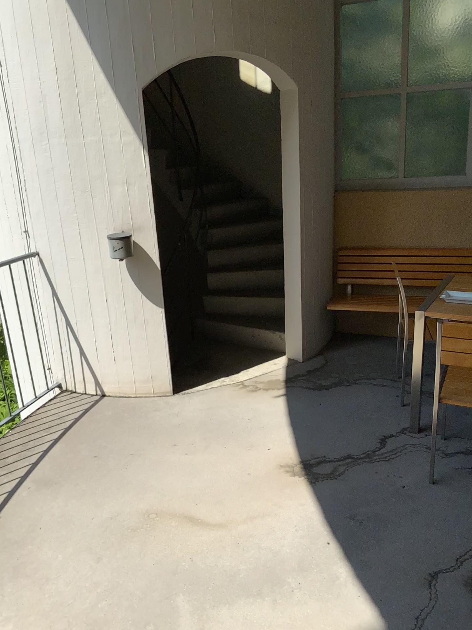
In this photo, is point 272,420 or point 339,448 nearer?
point 339,448

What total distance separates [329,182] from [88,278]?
2.06 m

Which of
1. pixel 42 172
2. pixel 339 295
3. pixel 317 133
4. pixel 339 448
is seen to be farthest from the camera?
pixel 339 295

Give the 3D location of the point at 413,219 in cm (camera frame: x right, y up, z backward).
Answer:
(145, 73, -427)

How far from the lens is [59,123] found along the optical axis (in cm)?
322

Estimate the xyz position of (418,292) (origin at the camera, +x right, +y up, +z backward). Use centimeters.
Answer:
(146, 12, -419)

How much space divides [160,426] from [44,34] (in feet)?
7.99

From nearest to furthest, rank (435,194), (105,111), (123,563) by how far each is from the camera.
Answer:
(123,563), (105,111), (435,194)

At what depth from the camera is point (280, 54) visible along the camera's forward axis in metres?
3.42

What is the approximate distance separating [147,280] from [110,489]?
1.36m

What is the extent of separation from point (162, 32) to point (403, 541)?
9.68ft

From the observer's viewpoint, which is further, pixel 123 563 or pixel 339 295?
pixel 339 295

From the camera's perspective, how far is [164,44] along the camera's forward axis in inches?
121

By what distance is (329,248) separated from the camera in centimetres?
445

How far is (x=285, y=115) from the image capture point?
3633mm

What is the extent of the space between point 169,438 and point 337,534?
119 cm

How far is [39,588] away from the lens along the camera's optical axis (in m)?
2.06

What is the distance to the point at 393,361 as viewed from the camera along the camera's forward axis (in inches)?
157

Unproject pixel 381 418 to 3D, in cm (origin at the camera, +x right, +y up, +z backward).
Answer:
(89, -67, -320)

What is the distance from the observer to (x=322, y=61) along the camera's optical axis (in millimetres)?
3852

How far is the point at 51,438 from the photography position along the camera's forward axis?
3.12m

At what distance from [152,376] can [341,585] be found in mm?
1997

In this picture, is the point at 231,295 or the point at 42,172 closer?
the point at 42,172
